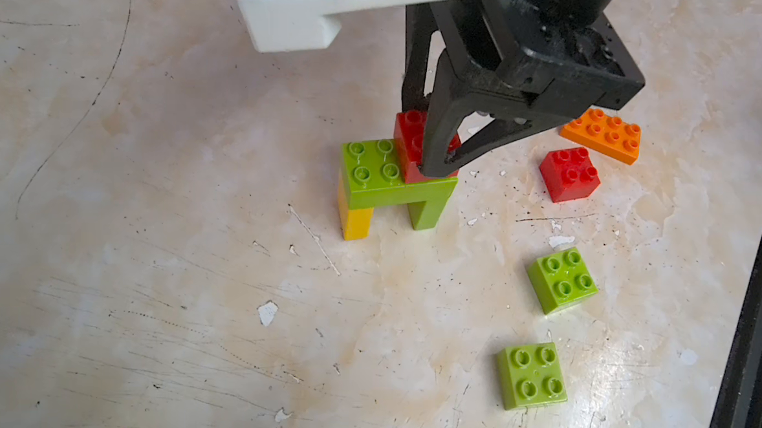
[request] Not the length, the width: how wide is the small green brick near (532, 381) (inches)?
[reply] 1.4 inches
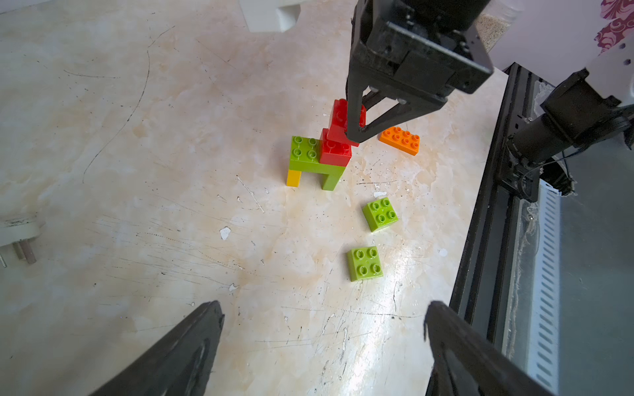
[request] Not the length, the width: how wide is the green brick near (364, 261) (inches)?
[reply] 1.4 inches
